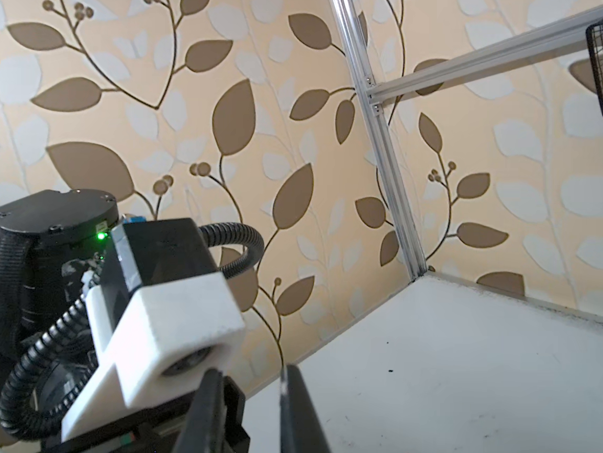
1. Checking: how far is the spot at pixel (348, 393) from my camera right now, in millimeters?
About 637 millimeters.
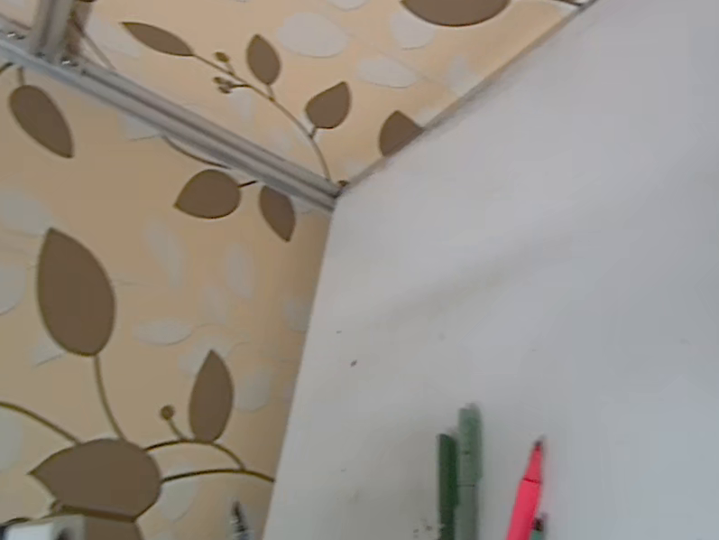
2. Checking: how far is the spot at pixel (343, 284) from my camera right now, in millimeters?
About 810 millimeters.
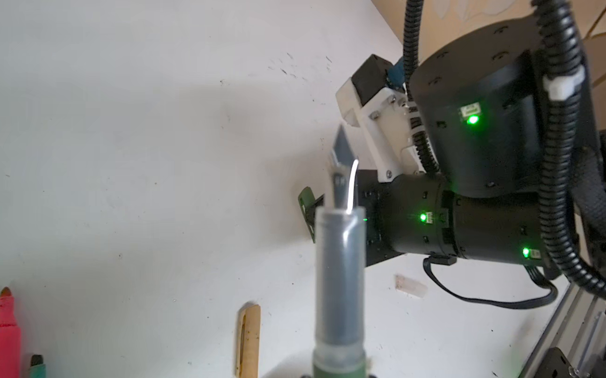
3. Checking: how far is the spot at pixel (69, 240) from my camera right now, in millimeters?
About 261 millimeters.
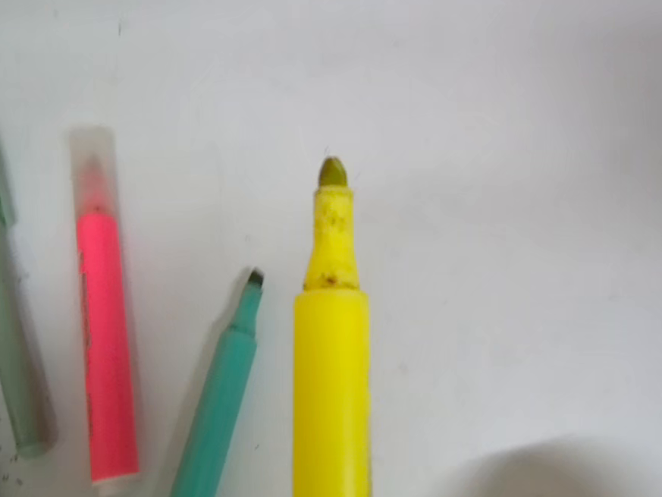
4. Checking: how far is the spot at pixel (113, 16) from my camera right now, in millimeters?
About 247 millimeters.
